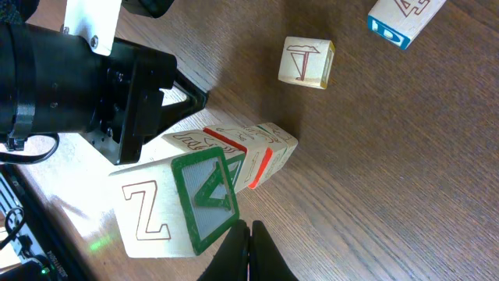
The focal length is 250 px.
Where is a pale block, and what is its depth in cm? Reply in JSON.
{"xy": [307, 53], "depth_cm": 16.8}
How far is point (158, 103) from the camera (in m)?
0.15
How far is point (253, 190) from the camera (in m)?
0.23
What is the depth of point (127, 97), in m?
0.13
